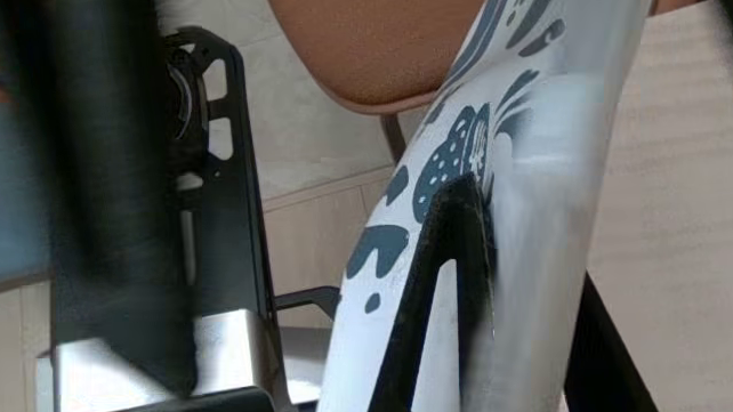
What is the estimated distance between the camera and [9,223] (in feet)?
3.816

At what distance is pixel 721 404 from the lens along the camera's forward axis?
0.265 metres

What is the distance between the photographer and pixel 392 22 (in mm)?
717

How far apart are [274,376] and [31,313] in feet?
3.309

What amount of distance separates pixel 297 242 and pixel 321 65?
59.6cm

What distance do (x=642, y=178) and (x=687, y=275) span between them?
44 mm

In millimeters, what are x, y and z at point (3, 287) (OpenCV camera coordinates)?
(-654, 148, 1385)

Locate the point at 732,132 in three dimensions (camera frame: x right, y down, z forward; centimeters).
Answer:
(15.2, -3.0, 29.2)

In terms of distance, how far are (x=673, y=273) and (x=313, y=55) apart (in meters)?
0.520

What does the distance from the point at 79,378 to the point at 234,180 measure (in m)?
0.171

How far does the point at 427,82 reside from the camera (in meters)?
0.684

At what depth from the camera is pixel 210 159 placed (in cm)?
56.5

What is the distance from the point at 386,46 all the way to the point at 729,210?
1.537 feet

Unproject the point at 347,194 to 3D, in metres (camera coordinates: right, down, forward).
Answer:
(-0.028, -0.020, 1.289)

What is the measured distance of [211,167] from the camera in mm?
562

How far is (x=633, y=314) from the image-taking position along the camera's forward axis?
0.284 m

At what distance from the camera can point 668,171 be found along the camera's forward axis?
0.965 ft

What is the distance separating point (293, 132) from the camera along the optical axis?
1.378m
